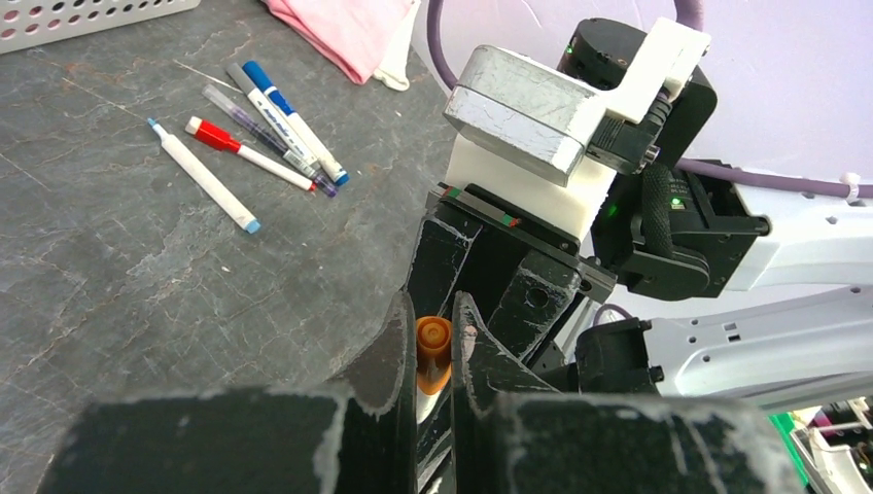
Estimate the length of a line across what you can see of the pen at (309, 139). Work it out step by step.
True size ≈ 14.3 cm
Edges: (247, 63), (344, 182)
Size in the image = √((344 - 247)² + (182 - 63)²) = 154 px
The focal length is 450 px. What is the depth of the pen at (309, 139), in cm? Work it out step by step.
Depth = focal length × true size / size in the image = 450 × 14.3 / 154 = 41.8 cm
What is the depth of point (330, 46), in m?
0.51
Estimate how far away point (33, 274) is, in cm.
24.6
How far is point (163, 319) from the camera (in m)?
0.28
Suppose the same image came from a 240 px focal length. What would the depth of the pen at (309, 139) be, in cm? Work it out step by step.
Depth = focal length × true size / size in the image = 240 × 14.3 / 154 = 22.3 cm
